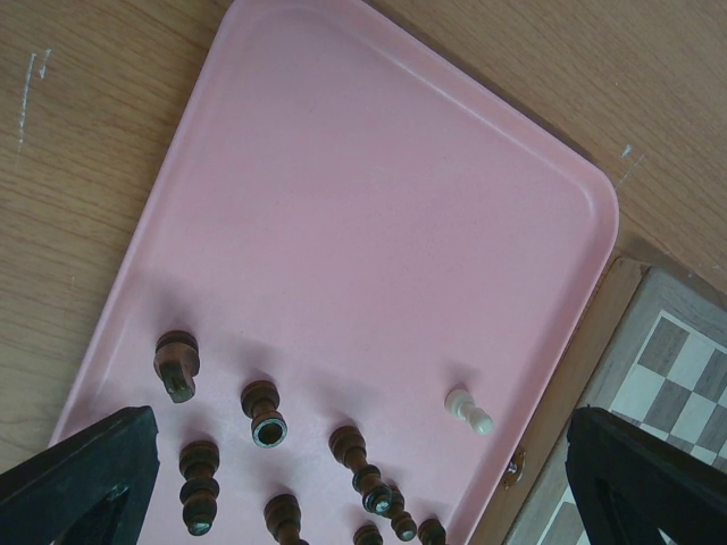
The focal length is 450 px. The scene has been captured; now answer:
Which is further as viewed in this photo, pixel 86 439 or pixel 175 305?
pixel 175 305

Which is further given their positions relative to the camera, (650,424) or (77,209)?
(650,424)

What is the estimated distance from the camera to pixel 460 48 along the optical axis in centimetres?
20.2

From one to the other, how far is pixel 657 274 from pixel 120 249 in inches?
10.60

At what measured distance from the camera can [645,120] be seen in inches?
9.79

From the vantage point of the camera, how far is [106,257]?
17.1 centimetres

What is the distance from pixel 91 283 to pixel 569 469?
0.172 meters

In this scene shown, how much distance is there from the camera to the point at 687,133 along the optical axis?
0.859ft

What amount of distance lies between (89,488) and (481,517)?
251mm

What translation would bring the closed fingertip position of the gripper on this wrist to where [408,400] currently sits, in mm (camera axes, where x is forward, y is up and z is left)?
(137, -31, -25)

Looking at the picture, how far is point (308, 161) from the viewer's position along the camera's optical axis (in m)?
0.188

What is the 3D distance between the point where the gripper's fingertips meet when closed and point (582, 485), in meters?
0.045

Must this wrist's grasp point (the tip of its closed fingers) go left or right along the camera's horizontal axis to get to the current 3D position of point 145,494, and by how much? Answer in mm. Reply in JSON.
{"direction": "left", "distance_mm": 45}

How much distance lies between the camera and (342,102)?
187 millimetres

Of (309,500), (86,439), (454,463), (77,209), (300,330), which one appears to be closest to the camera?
(86,439)

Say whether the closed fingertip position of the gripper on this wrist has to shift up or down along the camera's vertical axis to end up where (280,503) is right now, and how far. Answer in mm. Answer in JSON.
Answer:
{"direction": "down", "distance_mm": 77}

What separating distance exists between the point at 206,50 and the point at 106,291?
101 millimetres

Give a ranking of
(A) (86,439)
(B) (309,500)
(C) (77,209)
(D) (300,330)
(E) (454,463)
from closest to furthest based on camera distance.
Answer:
(A) (86,439)
(C) (77,209)
(D) (300,330)
(B) (309,500)
(E) (454,463)

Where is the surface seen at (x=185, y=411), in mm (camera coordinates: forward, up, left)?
(192, -59, 76)

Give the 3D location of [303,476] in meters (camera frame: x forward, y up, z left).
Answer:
(0.220, -0.100, 0.028)

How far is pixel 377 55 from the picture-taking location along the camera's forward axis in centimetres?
18.7

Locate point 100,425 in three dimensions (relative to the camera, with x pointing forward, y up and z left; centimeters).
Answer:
(8.1, -2.8, 4.8)

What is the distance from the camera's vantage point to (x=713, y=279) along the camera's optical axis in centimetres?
29.9

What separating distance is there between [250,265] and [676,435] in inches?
11.31

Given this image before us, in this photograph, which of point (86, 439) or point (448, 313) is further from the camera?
point (448, 313)

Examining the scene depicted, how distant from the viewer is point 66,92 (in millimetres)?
156

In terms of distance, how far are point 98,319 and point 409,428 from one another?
0.518 feet
